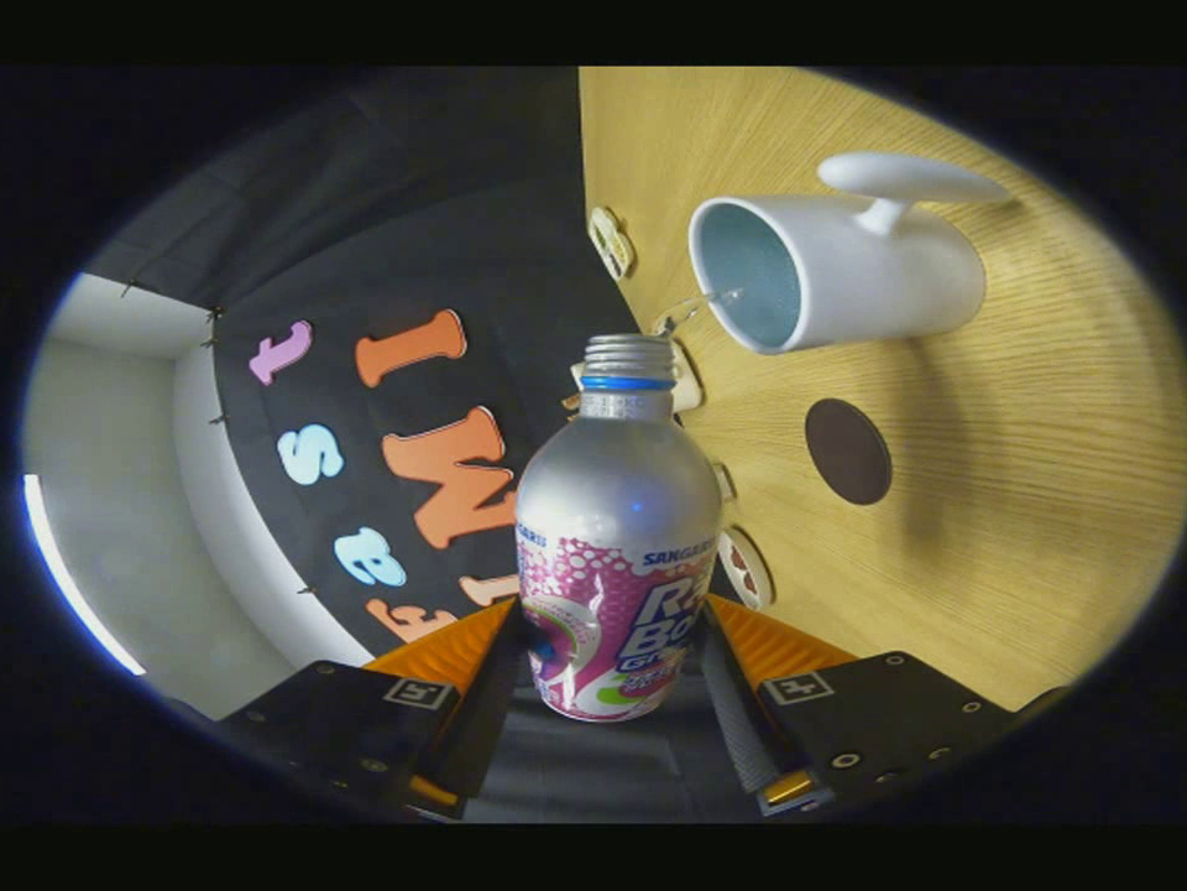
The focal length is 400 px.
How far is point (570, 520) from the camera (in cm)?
9.9
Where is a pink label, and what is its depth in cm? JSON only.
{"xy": [611, 602], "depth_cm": 10.3}
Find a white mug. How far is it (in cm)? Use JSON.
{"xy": [841, 267], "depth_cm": 7.1}
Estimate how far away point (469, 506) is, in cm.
95.2
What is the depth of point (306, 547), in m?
0.97
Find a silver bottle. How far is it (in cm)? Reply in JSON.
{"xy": [621, 503], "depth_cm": 9.7}
